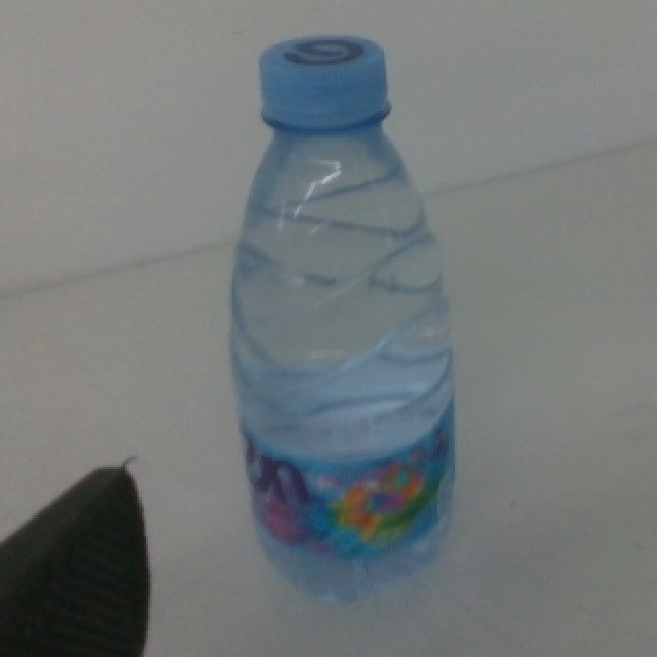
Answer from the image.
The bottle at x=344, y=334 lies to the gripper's left.
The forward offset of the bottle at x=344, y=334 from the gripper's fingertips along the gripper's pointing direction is 11.4 cm.
